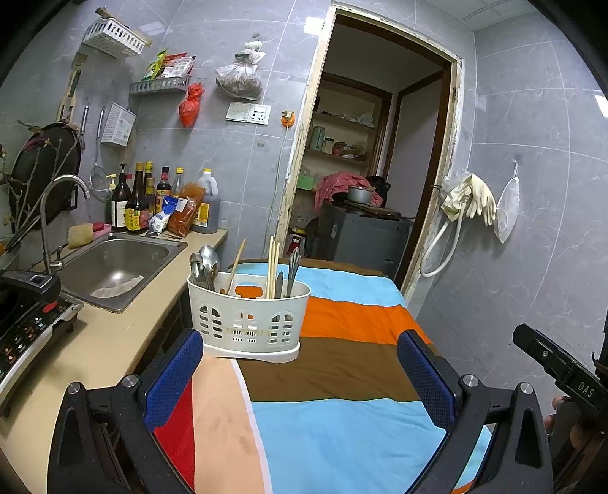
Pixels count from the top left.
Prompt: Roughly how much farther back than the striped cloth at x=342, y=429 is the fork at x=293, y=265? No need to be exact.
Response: 11 cm.

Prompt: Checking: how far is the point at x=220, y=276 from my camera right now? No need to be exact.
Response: 36 cm.

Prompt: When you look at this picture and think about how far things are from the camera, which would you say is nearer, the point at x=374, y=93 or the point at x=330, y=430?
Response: The point at x=330, y=430.

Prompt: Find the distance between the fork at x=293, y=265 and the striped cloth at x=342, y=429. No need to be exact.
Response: 25 cm.

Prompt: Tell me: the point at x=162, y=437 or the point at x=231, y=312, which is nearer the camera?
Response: The point at x=162, y=437.

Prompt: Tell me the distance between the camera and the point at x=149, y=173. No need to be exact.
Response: 77 cm.

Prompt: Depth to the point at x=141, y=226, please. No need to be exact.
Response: 71 cm.

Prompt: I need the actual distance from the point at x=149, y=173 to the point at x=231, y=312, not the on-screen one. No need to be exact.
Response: 83 cm.

